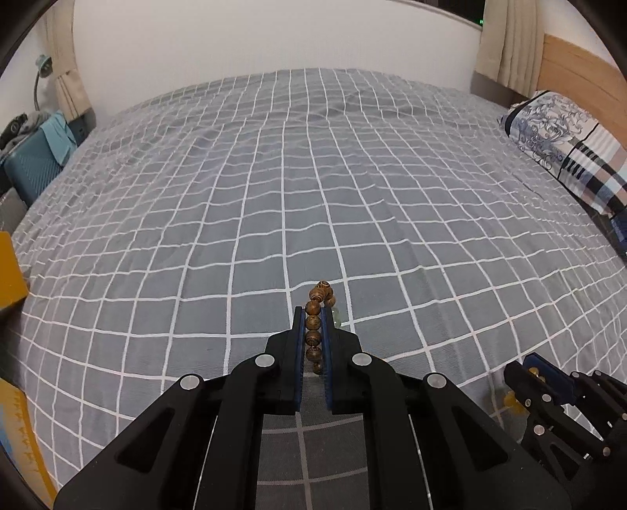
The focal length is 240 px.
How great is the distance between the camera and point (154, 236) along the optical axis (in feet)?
0.81

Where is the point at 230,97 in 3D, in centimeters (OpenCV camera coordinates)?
(-25.0, -49.2, 59.1)

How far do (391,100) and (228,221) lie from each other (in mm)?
598

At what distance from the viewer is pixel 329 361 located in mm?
77

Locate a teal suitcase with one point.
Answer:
(31,173)

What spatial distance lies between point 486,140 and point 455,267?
1.873 ft

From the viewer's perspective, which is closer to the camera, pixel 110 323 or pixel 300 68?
pixel 110 323

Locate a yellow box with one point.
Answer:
[10,271]

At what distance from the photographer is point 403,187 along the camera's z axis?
314mm

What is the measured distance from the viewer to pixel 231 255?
22.5cm

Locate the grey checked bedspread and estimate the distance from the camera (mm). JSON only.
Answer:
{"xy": [274, 196], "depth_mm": 293}

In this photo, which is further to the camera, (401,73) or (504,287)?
(401,73)

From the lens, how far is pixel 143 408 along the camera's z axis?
0.394 ft

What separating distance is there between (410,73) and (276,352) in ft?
3.53

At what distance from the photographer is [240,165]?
14.11 inches

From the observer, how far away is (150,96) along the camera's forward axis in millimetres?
654

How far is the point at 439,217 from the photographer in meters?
0.27

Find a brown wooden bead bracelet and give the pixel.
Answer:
(314, 328)

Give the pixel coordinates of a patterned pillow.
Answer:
[568, 145]

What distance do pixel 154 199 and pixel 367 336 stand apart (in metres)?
0.35

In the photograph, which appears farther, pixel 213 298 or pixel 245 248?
pixel 245 248

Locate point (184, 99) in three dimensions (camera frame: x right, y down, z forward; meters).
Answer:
(-0.447, -0.557, 0.622)
